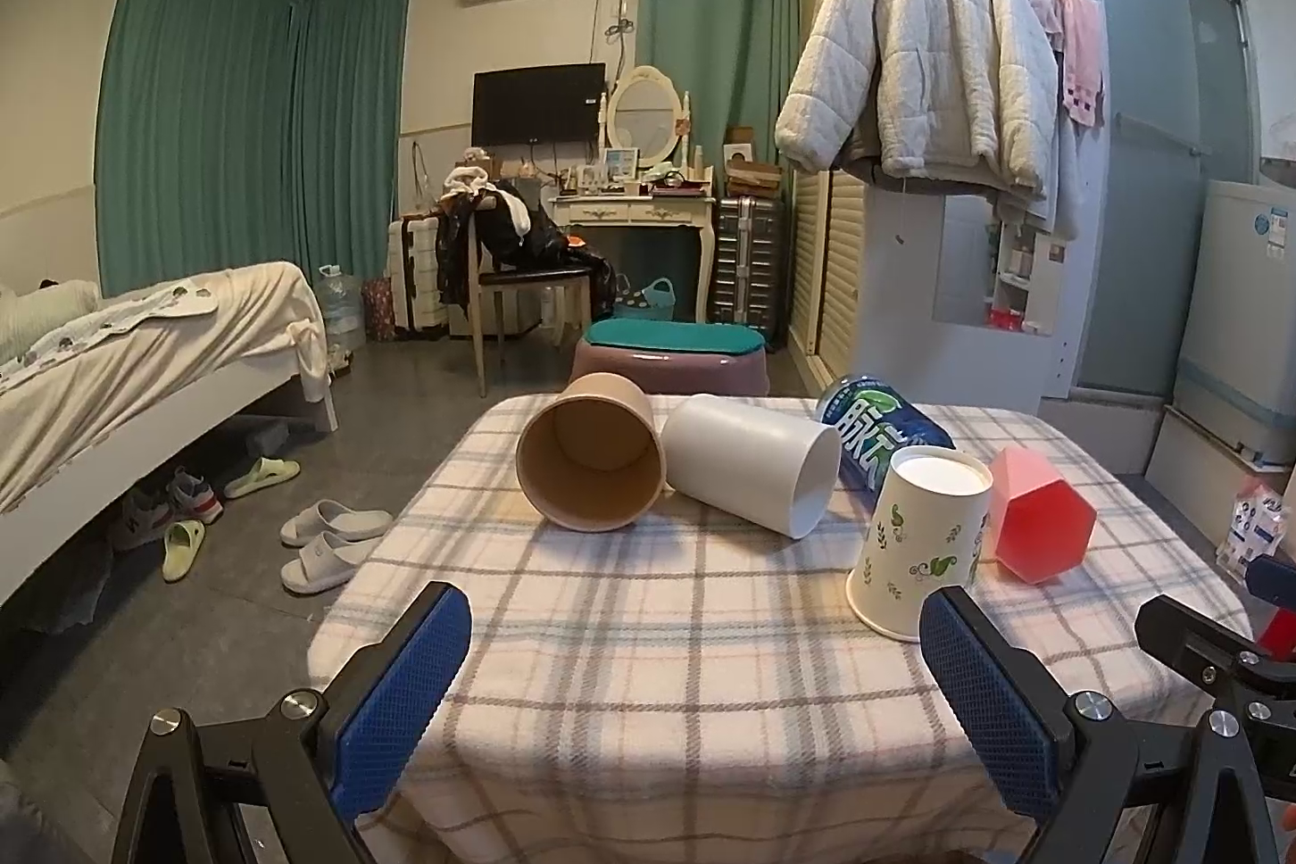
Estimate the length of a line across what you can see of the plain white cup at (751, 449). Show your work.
Physical span ≈ 6.7 cm
Edge pixels: (728, 511), (767, 408)
Span in the image = √((767 - 728)² + (511 - 408)²) = 110 px
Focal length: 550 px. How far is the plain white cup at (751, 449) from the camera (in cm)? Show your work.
Depth = focal length × physical span / span in the image = 550 × 6.7 / 110 = 33.5 cm
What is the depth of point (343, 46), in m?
2.333
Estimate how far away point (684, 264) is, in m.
2.572
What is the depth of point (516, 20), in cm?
228.7
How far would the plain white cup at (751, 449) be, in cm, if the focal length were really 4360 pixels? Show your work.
Depth = focal length × physical span / span in the image = 4360 × 6.7 / 110 = 265.6 cm
